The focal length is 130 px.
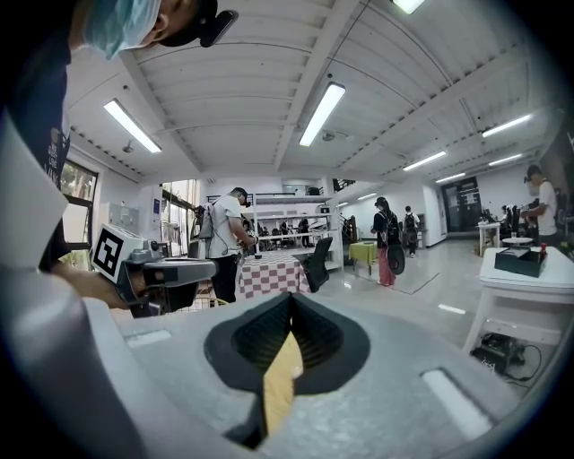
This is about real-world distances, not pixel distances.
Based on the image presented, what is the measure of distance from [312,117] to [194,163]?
2739 millimetres

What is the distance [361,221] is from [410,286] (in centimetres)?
404.4

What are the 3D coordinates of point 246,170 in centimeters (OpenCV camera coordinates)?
(-112.5, -145.6, 331.1)

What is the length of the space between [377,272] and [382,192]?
3518mm

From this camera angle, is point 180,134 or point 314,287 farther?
point 180,134

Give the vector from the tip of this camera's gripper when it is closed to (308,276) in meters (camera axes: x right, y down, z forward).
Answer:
(0.217, 0.507, 1.346)

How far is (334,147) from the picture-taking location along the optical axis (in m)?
2.88

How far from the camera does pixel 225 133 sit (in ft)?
6.83

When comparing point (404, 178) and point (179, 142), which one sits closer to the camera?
point (179, 142)

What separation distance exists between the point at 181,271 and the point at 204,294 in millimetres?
2991

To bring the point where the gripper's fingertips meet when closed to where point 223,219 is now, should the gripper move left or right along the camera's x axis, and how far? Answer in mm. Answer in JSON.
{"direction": "left", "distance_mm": 661}

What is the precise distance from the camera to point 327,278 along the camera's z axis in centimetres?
172.0

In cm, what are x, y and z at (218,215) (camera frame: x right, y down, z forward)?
(-72.5, -11.1, 129.3)

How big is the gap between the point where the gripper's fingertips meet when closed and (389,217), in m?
2.48

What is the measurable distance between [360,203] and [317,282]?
16.758 ft

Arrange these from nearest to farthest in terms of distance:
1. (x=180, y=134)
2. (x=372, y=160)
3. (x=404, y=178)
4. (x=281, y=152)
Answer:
(x=180, y=134) < (x=281, y=152) < (x=372, y=160) < (x=404, y=178)

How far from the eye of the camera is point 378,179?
14.142 ft

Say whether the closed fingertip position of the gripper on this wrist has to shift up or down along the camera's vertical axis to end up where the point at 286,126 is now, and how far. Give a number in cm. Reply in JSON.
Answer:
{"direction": "up", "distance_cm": 174.9}

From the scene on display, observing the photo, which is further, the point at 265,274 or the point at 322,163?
the point at 322,163

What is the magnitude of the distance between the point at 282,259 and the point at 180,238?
17.662ft

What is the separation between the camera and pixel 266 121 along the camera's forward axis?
187.6 centimetres

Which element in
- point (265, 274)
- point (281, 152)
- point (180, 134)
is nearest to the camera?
point (265, 274)

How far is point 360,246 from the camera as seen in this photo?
2926mm

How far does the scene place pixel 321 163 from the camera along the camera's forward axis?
365.9 centimetres

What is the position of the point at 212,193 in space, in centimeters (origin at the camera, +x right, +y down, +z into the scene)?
(-285.8, -123.3, 456.1)

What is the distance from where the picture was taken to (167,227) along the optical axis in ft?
12.77

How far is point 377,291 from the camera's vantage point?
6.387 feet
